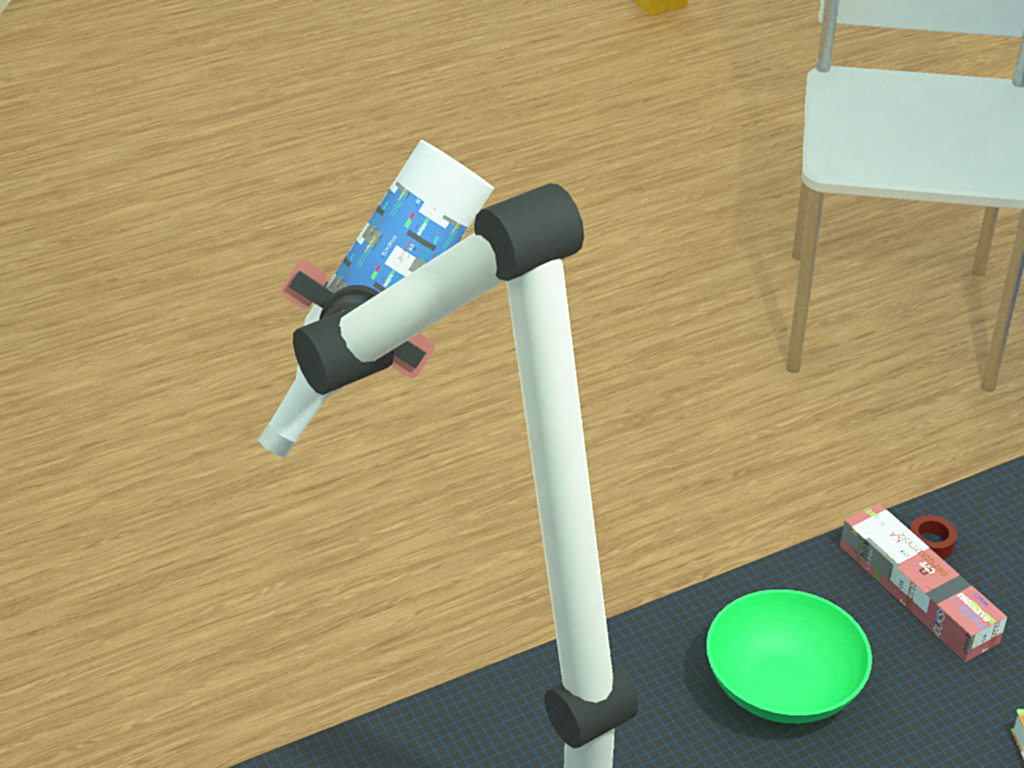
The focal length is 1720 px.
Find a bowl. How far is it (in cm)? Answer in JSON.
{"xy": [788, 655], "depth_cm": 168.3}
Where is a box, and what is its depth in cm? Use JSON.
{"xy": [923, 582], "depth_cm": 170.8}
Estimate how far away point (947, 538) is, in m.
1.783
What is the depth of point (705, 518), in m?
3.106
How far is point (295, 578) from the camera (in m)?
2.996
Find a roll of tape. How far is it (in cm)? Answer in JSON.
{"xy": [937, 529], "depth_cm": 180.8}
